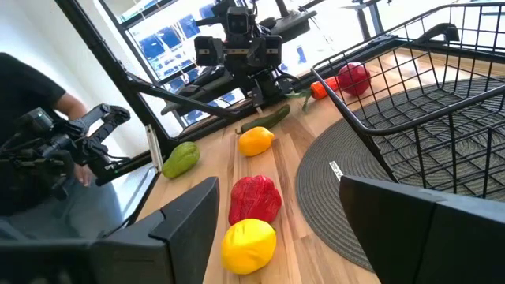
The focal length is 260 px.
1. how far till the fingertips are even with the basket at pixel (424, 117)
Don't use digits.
Three inches
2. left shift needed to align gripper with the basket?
No
